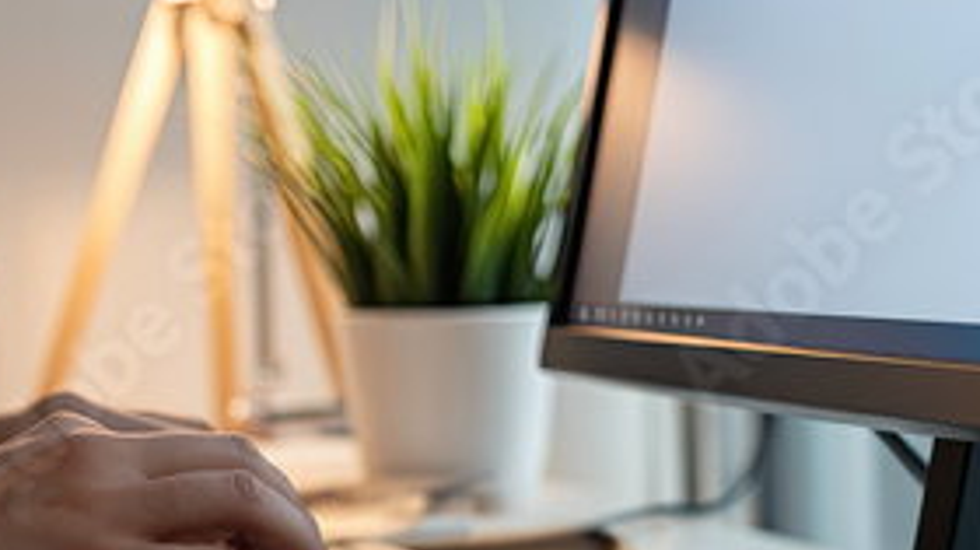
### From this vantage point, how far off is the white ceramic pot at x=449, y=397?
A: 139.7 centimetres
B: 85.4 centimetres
A

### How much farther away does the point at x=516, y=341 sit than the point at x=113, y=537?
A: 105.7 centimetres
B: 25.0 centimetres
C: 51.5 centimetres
C

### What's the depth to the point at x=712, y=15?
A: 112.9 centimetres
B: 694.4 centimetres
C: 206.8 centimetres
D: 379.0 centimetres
A

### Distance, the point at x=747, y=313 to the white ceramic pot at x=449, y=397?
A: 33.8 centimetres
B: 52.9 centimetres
A

